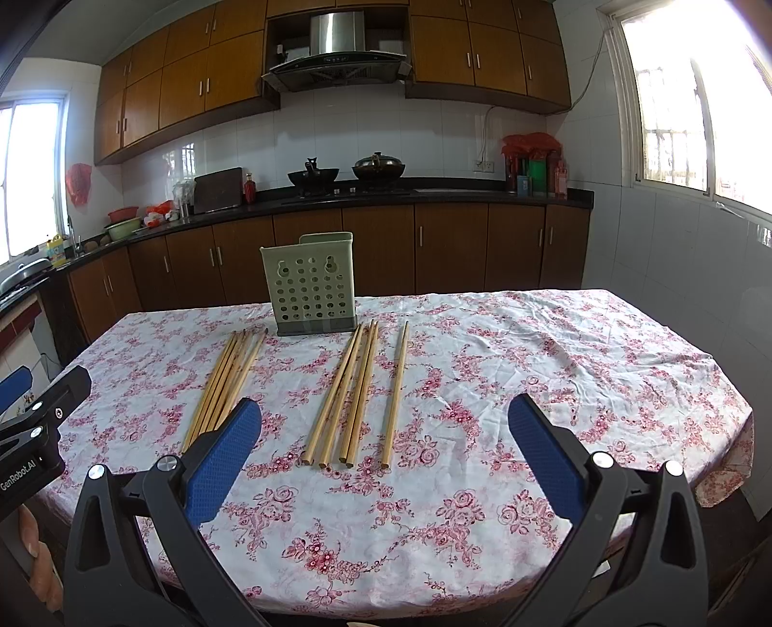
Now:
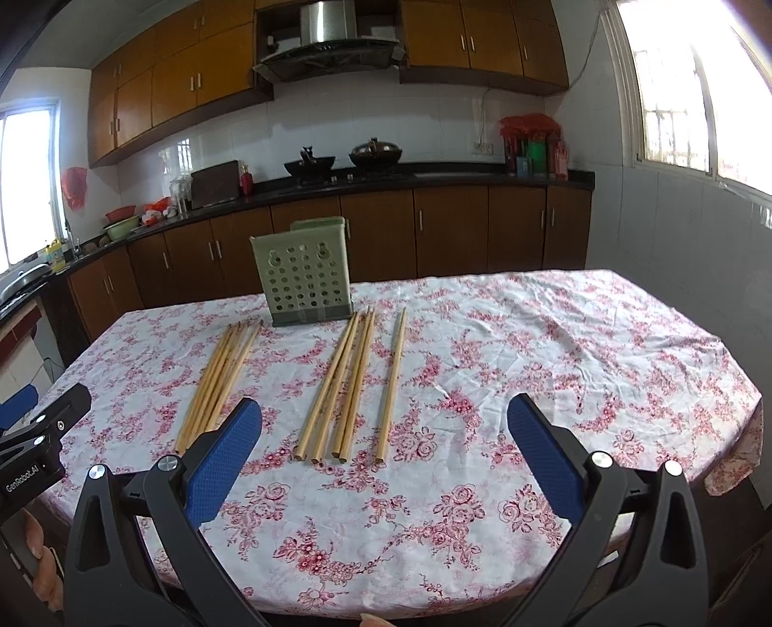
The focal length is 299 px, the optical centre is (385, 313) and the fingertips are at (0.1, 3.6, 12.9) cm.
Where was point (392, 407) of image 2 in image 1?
[396, 416]
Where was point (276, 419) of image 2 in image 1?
[283, 425]
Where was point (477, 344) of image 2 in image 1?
[477, 358]
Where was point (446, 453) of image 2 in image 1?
[448, 460]
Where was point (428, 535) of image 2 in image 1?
[432, 536]
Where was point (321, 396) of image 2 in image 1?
[327, 404]
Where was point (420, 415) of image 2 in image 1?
[423, 425]
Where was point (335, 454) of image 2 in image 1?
[342, 459]
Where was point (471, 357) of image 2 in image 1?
[471, 371]
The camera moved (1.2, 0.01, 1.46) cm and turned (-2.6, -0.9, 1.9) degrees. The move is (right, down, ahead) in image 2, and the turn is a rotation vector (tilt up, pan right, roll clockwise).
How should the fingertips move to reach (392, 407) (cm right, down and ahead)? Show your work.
In image 1: (396, 416)
Lens distortion: small
Corrected for the turn = (396, 416) rotated by (2.6, 0.9, -1.9) degrees = (404, 401)
Shift in x = 404 - 392 = 12 px
Pixels from centre = 404 - 385 = 19 px
Depth = (focal length * move right - pixels from centre * move ahead) / shift = (299 * 1.2 - 19 * 1.46) / 12 = (358.8 - 27.74) / 12 = 331.06 / 12 = 27.6 cm
Right of the camera ~ 0.7 cm
Down from the camera ~ 9.0 cm
From the fingertips = (right, down, depth) - fingertips = (0.7, 9.0, 27.6) - (0.1, 3.6, 12.9) = (0.6, 5.4, 14.7) cm
Is that point where the fingertips would close? no
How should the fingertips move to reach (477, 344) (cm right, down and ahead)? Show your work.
In image 1: (477, 358)
Lens distortion: small
Corrected for the turn = (477, 358) rotated by (2.6, 0.9, -1.9) degrees = (483, 341)
Shift in x = 483 - 477 = 6 px, too small to triangulate
Depth ~ 36.0 cm
Right of the camera ~ 11.5 cm
Down from the camera ~ 3.9 cm
From the fingertips = (right, down, depth) - fingertips = (11.5, 3.9, 36.0) - (0.1, 3.6, 12.9) = (11.4, 0.3, 23.1) cm
Is that point where the fingertips would close? no
